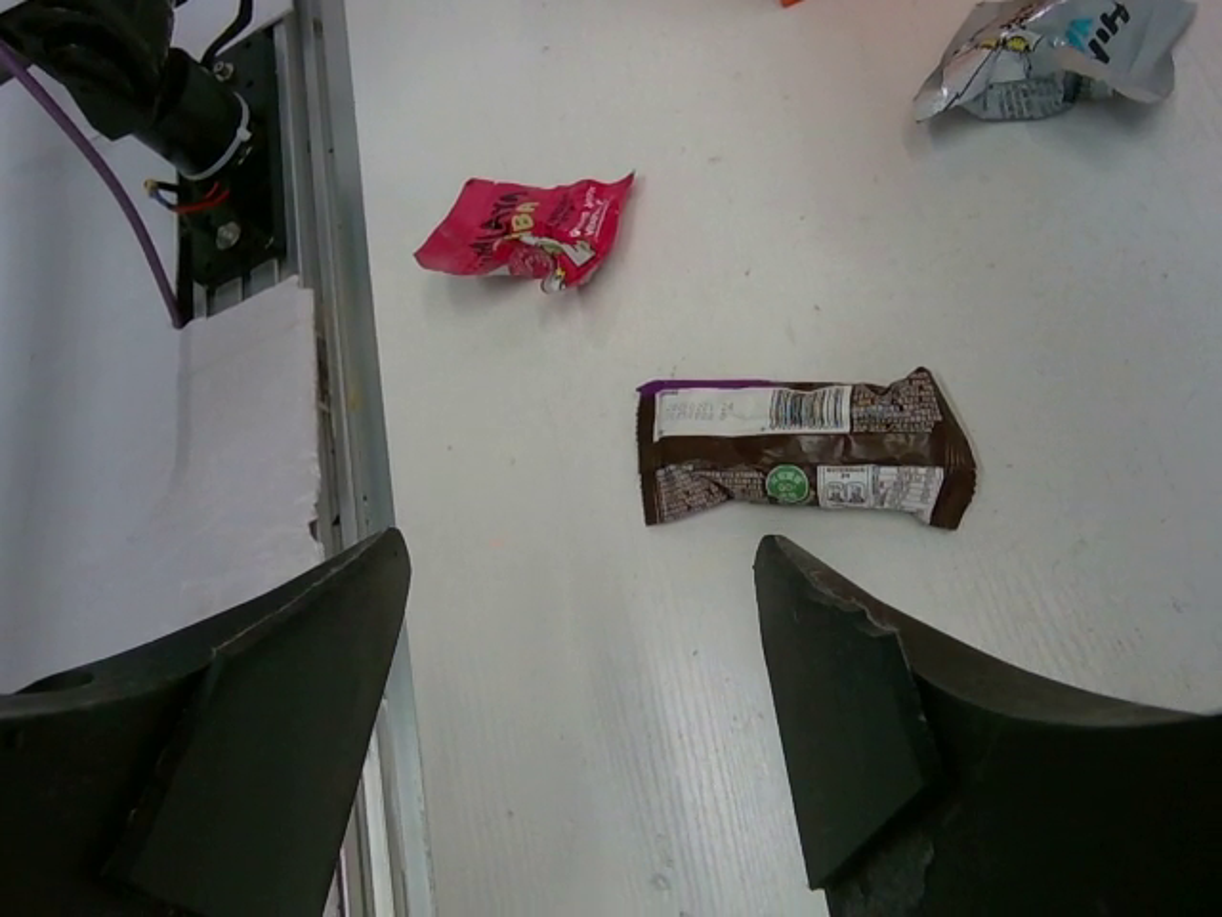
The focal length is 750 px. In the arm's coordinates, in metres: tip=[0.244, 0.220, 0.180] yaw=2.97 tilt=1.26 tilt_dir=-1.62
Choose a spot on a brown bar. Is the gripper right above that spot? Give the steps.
Brown bar: at (802, 449)
Going straight down, the gripper lands at: (738, 646)
Offset right in the image ≈ 0.033 m
Offset up in the image ≈ 0.070 m
Image right, in the arm's axes = (cos(yaw), sin(yaw)) = (cos(2.97), sin(2.97)) = (-0.985, 0.171)
Image up, in the arm's axes = (-sin(yaw), cos(yaw)) = (-0.171, -0.985)
Move = offset right * image right + offset up * image up = 0.033 * (-0.985, 0.171) + 0.070 * (-0.171, -0.985) = (-0.044, -0.063) m
New position = tip + move = (0.244, 0.220) + (-0.044, -0.063) = (0.200, 0.157) m
Length of the move = sqrt((-0.044)^2 + (-0.063)^2) = 0.077 m
Lined up (within 0.02 m)? 0.077 >= 0.02, so no
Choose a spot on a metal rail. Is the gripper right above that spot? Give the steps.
Metal rail: at (335, 287)
Going straight down, the gripper lands at: (738, 646)
Offset right in the image ≈ -0.234 m
Offset up in the image ≈ 0.217 m
Image right, in the arm's axes = (cos(yaw), sin(yaw)) = (cos(2.97), sin(2.97)) = (-0.985, 0.171)
Image up, in the arm's axes = (-sin(yaw), cos(yaw)) = (-0.171, -0.985)
Move = offset right * image right + offset up * image up = -0.234 * (-0.985, 0.171) + 0.217 * (-0.171, -0.985) = (0.193, -0.254) m
New position = tip + move = (0.244, 0.220) + (0.193, -0.254) = (0.437, -0.034) m
Length of the move = sqrt(0.193^2 + (-0.254)^2) = 0.319 m
Lined up (within 0.02 m)? 0.319 >= 0.02, so no
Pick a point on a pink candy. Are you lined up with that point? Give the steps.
Pink candy: at (526, 226)
Going straight down, the gripper lands at: (738, 646)
Offset right in the image ≈ -0.097 m
Offset up in the image ≈ 0.213 m
Image right, in the arm's axes = (cos(yaw), sin(yaw)) = (cos(2.97), sin(2.97)) = (-0.985, 0.171)
Image up, in the arm's axes = (-sin(yaw), cos(yaw)) = (-0.171, -0.985)
Move = offset right * image right + offset up * image up = -0.097 * (-0.985, 0.171) + 0.213 * (-0.171, -0.985) = (0.059, -0.226) m
New position = tip + move = (0.244, 0.220) + (0.059, -0.226) = (0.303, -0.006) m
Length of the move = sqrt(0.059^2 + (-0.226)^2) = 0.234 m
Lined up (within 0.02 m)? 0.234 >= 0.02, so no
